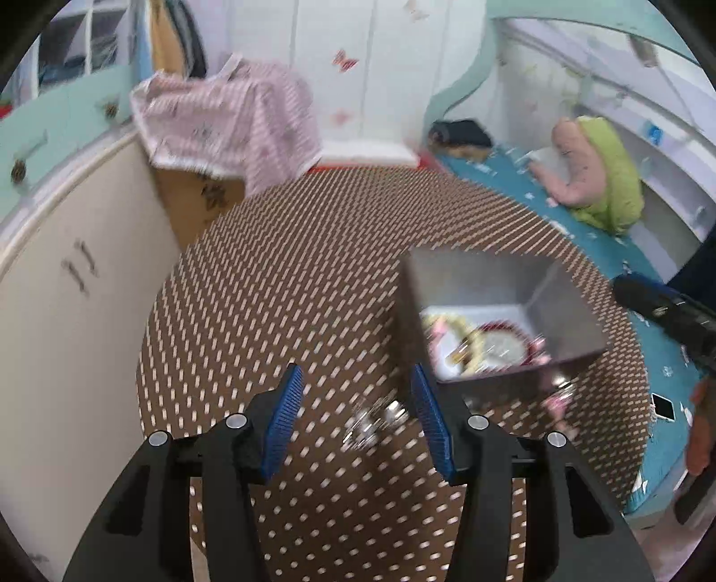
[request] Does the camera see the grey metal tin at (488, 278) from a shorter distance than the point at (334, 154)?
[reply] Yes
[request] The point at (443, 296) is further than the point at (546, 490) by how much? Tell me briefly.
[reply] It's 17.4 centimetres farther away.
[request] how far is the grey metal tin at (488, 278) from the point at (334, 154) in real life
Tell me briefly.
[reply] My estimate is 132.5 centimetres.
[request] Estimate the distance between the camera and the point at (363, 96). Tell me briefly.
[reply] Depth: 125.0 centimetres.
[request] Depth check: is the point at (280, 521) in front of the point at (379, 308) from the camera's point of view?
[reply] Yes
